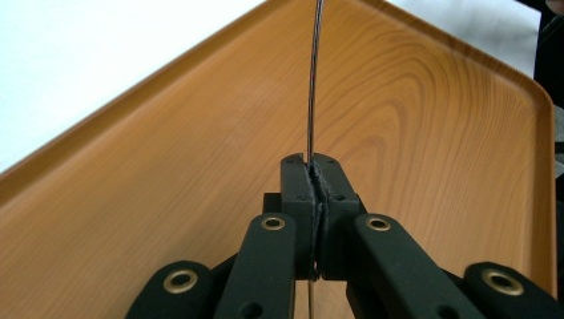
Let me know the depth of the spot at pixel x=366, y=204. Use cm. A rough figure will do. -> Maybe 18 centimeters.
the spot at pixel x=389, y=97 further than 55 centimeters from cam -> No
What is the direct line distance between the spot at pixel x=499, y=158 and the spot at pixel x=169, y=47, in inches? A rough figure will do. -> Estimated: 11 inches.
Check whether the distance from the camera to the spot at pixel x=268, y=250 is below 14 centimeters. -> Yes
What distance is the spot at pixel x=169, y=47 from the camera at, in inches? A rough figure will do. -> It's roughly 9 inches from the lens.
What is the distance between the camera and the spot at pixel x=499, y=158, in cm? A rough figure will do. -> Looks like 22 centimeters.
